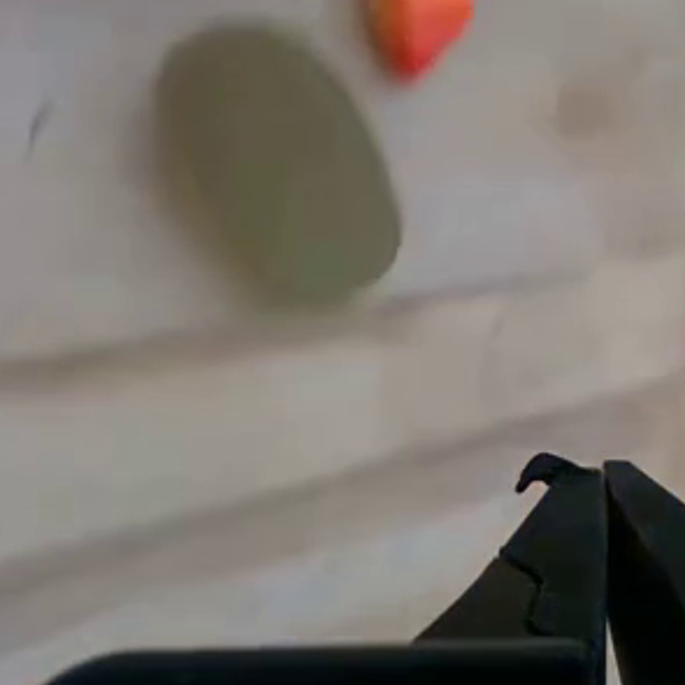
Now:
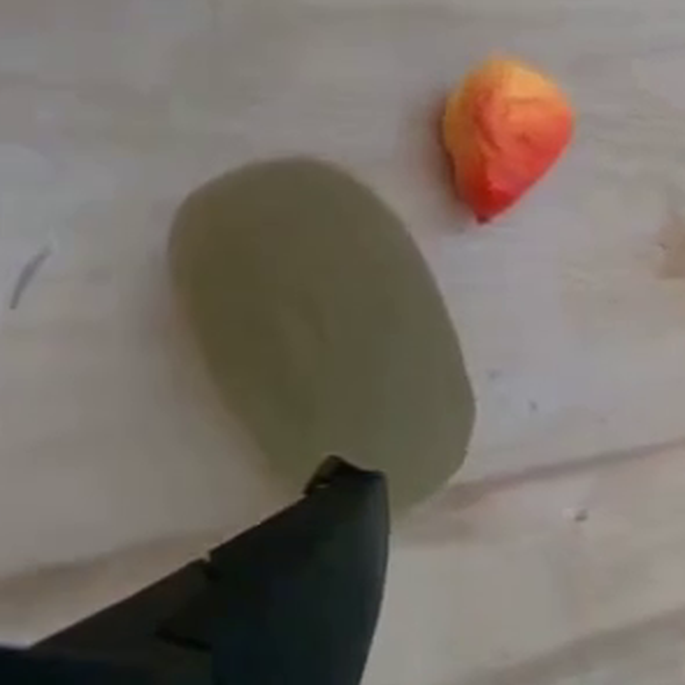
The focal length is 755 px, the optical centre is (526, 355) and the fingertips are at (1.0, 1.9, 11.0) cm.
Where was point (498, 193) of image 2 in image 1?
[415, 58]
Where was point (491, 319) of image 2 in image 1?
[417, 161]
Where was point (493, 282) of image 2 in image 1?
[418, 131]
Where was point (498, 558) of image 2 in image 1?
[425, 357]
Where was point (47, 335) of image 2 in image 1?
[58, 169]
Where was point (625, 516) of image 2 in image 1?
[533, 327]
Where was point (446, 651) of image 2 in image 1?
[386, 427]
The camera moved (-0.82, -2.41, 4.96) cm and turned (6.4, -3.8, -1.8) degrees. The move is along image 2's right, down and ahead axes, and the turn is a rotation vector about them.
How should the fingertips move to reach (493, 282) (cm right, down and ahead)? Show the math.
In image 1: (418, 131)
Lens distortion: small
Without the rotation = (418, 131) rotated by (-6.4, 3.8, 1.8) degrees = (476, 219)
Shift in y = 219 − 282 = -63 px
Pixels from centre = 219 − 355 = -136 px
Depth = (focal length × move down − pixels from centre × move ahead) ÷ shift = (755 × (-2.41) − (-136) × 4.96) ÷ (-63) = (-1819.55 − (-674.56)) ÷ (-63) = -1144.99 ÷ (-63) = 18.2 cm
Right of the camera = (x − centre x) × depth ÷ focal length = (493 − 526) × 18.2 ÷ 755 = -0.8 cm
Down from the camera = (y − centre y) × depth ÷ focal length = (282 − 355) × 18.2 ÷ 755 = -1.8 cm
From the fingertips = (right, down, depth) − fingertips = (-0.8, -1.8, 18.2) − (1.0, 1.9, 11.0) = (-1.8, -3.7, 7.2) cm
Would the fingertips close on that exact spot? no
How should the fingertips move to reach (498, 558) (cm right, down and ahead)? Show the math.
In image 1: (425, 357)
Lens distortion: small
Without the rotation = (425, 357) rotated by (-6.4, 3.8, 1.8) degrees = (474, 439)
Shift in y = 439 − 558 = -119 px
Pixels from centre = 439 − 355 = 84 px
Depth = (focal length × move down − pixels from centre × move ahead) ÷ shift = (755 × (-2.41) − 84 × 4.96) ÷ (-119) = (-1819.55 − 416.64) ÷ (-119) = -2236.19 ÷ (-119) = 18.8 cm
Right of the camera = (x − centre x) × depth ÷ focal length = (498 − 526) × 18.8 ÷ 755 = -0.7 cm
Down from the camera = (y − centre y) × depth ÷ focal length = (558 − 355) × 18.8 ÷ 755 = 5.1 cm
From the fingertips = (right, down, depth) − fingertips = (-0.7, 5.1, 18.8) − (1.0, 1.9, 11.0) = (-1.7, 3.2, 7.8) cm
Would the fingertips close on that exact spot? no
